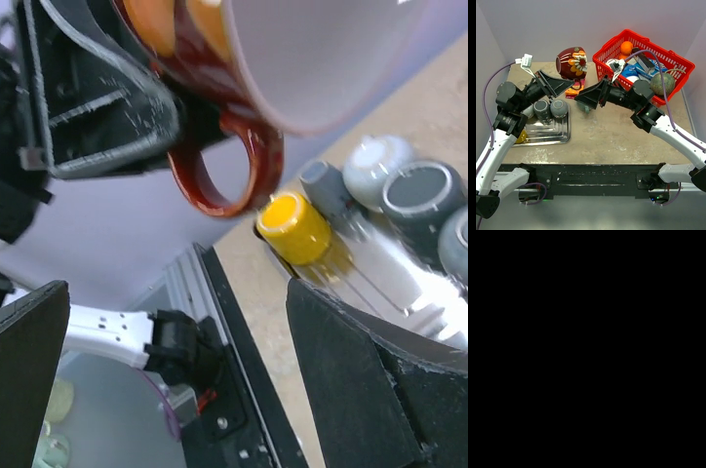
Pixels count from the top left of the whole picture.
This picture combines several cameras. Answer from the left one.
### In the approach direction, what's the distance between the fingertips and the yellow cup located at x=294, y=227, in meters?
roughly 0.281 m

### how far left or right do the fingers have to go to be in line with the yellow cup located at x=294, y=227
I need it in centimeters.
right 16.4 cm

